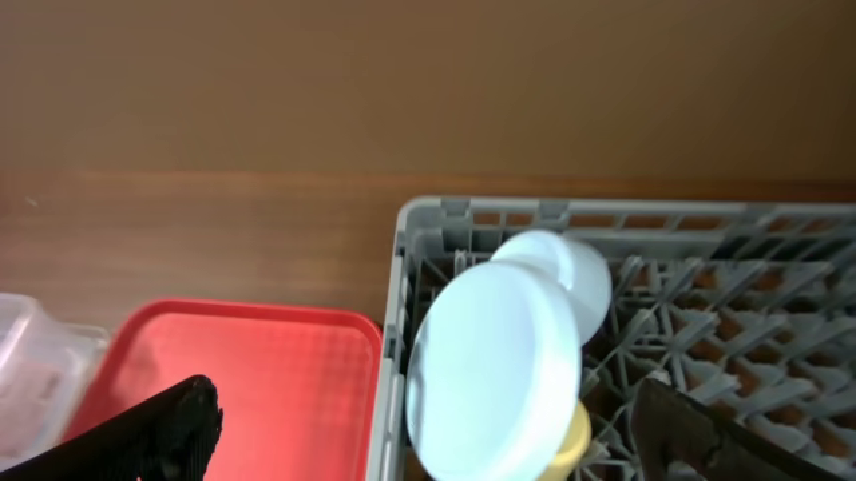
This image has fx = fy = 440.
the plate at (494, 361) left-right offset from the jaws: 0.048 m right
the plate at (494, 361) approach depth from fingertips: 0.168 m
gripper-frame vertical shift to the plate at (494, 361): 0.131 m down
